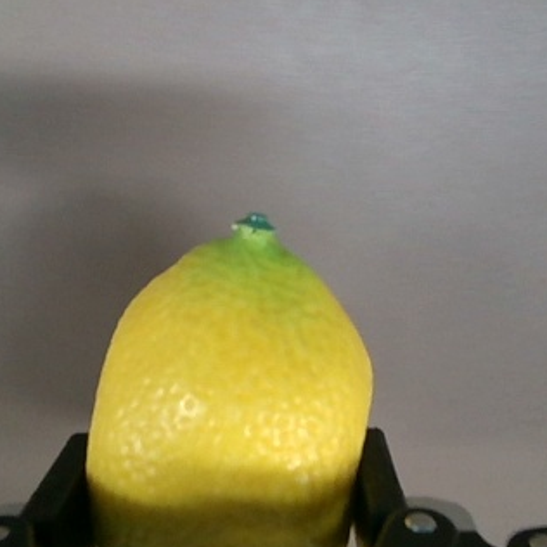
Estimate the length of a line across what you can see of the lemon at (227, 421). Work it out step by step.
Physical span ≈ 5.3 cm
Edge pixels: (96, 399), (361, 444)
Span in the image = √((361 − 96)² + (444 − 399)²) = 269 px
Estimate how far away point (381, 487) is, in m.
0.129
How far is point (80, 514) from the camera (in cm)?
13.5
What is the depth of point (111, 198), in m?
0.245
